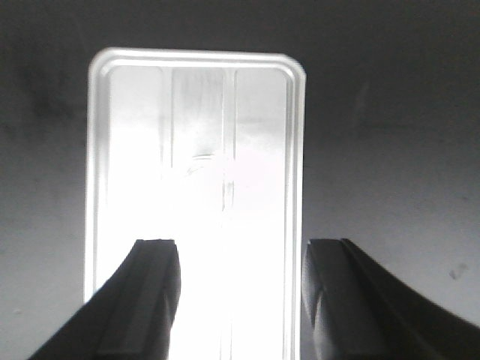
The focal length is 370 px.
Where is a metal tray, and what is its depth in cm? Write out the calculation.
Pixel: (196, 131)
Edges: (86, 202), (300, 207)
Size in the image = sqrt((300 - 86)^2 + (207 - 202)^2) = 214 px
True size: about 15.0 cm
Depth = focal length * true size / size in the image = 370 * 15.0 / 214 = 25.9 cm
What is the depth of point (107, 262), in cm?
25.9
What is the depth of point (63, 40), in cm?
26.4
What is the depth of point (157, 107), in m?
0.26
